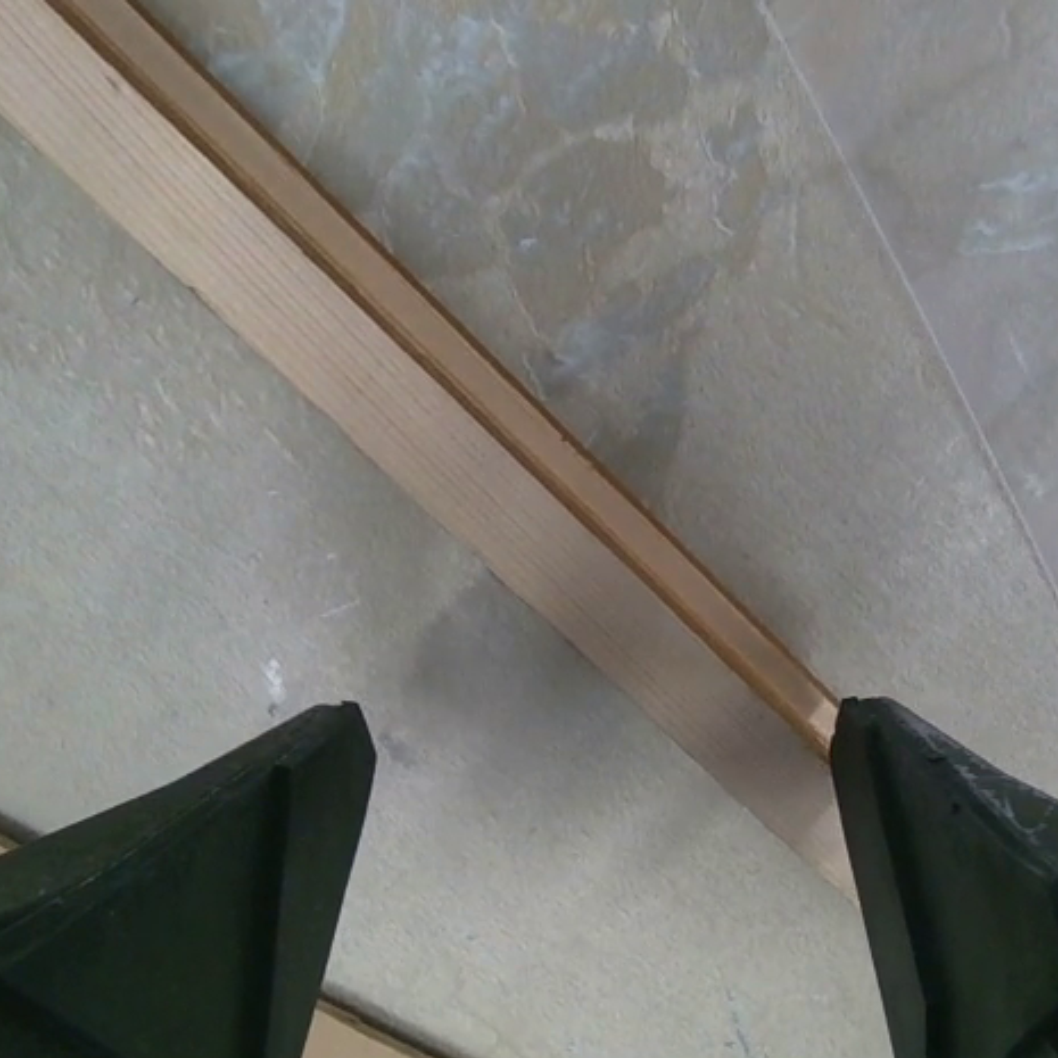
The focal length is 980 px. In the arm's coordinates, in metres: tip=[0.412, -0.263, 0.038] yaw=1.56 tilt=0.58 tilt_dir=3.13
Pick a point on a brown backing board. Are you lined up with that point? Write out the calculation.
Brown backing board: at (69, 62)
Where the gripper would land: (609, 674)
Offset right in the image ≈ -0.076 m
Offset up in the image ≈ 0.094 m
Image right, in the arm's axes = (cos(yaw), sin(yaw)) = (cos(1.56), sin(1.56)) = (0.011, 1.000)
Image up, in the arm's axes = (-sin(yaw), cos(yaw)) = (-1.000, 0.011)
Move = offset right × image right + offset up × image up = -0.076 × (0.011, 1.000) + 0.094 × (-1.000, 0.011) = (-0.095, -0.075) m
Target = tip + move = (0.412, -0.263) + (-0.095, -0.075) = (0.317, -0.338) m
Distance to move = √((-0.095)² + (-0.075)²) = 0.121 m
Lined up (within 0.02 m)? 0.121 ≥ 0.02, so no
